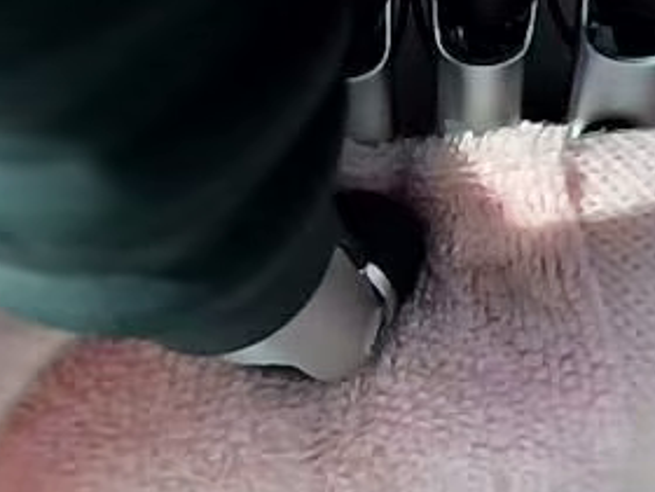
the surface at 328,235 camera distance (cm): 9.2
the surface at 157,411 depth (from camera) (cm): 10.5
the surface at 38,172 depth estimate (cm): 6.4
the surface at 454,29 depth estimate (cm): 9.9
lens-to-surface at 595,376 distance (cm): 10.3
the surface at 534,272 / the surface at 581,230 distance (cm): 0.9
